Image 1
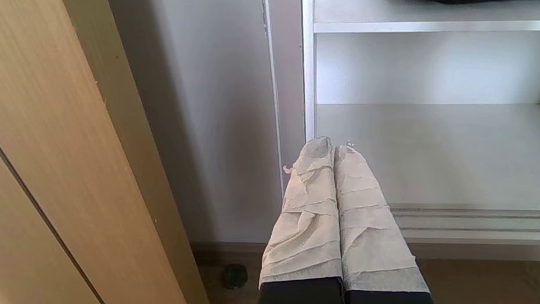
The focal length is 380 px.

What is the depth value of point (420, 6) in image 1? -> Approx. 714 millimetres
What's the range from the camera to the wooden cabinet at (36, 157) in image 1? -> Approx. 389 millimetres
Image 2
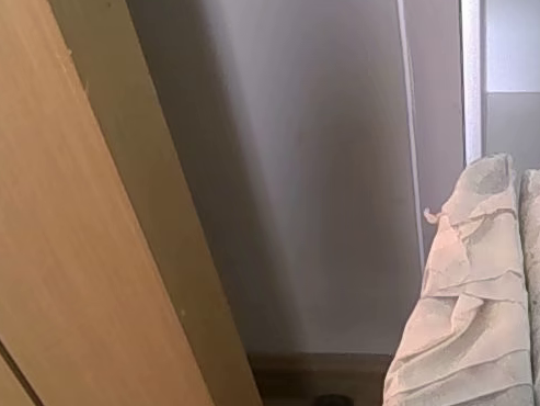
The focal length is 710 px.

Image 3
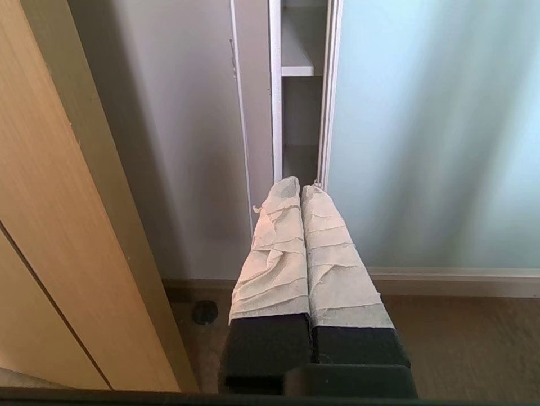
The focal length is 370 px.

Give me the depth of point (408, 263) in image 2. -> Approx. 775 millimetres
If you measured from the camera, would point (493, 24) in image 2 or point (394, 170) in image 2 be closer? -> Point (394, 170) in image 2
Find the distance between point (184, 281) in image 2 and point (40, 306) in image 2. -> Approx. 109 millimetres
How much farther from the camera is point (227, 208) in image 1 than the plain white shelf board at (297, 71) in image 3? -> 274 millimetres
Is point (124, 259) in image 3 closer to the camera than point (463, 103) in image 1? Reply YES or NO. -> YES
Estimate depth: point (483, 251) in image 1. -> Approx. 863 millimetres
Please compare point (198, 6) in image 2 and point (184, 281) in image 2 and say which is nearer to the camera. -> Point (184, 281) in image 2
